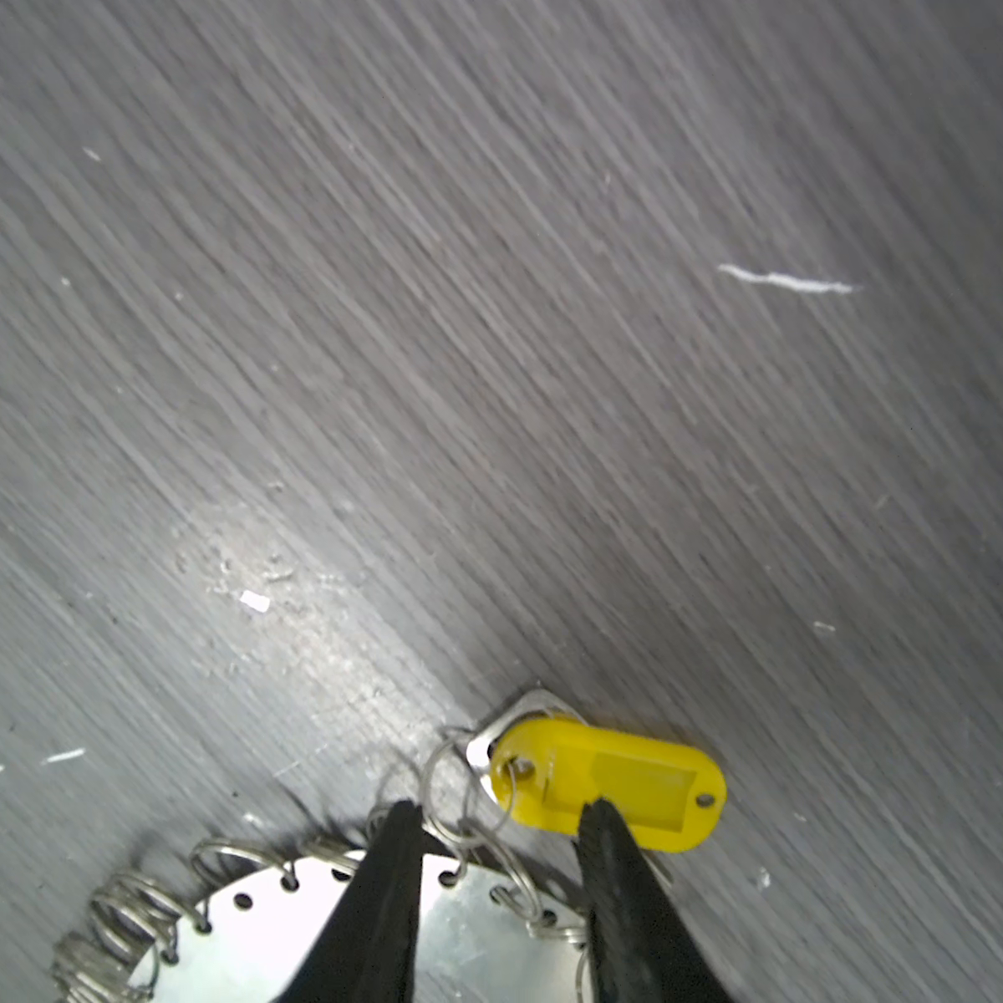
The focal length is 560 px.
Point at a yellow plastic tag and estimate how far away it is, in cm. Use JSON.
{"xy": [572, 764], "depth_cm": 11.3}
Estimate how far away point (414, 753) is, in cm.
11.9
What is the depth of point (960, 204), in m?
0.096
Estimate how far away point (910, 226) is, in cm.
9.7
